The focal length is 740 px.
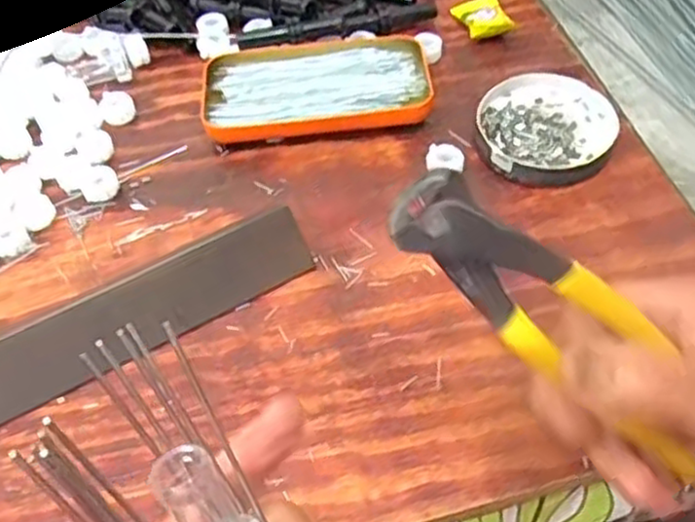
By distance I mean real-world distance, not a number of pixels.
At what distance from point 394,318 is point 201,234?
12.6cm

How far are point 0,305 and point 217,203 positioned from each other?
0.133 meters

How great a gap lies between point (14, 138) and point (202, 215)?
0.467 feet

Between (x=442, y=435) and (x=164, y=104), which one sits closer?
(x=442, y=435)

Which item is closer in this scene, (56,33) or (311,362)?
(311,362)

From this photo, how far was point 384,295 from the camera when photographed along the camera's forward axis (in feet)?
1.298

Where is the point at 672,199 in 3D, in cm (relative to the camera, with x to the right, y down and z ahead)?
(18.4, -3.5, 42.3)

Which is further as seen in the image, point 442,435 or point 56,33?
point 56,33

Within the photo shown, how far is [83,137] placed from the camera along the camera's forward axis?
1.566 ft

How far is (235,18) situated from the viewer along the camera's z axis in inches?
21.13

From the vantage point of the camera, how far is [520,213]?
0.425m

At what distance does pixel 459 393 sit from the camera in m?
0.361

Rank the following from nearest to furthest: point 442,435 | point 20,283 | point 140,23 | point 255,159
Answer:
point 442,435 → point 20,283 → point 255,159 → point 140,23

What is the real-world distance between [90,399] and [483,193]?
245 mm

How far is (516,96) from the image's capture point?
470 millimetres

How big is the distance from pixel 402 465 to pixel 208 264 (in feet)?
0.481

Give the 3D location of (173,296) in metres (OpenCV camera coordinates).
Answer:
(-0.091, 0.019, 0.391)

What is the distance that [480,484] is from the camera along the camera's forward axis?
0.333 metres

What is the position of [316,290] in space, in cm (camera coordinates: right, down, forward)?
(-1.6, 1.6, 39.9)

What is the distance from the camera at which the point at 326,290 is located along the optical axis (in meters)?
0.399

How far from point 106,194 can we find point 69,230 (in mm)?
31

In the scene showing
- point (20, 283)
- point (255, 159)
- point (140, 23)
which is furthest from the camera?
point (140, 23)

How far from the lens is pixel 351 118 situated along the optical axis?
473 millimetres
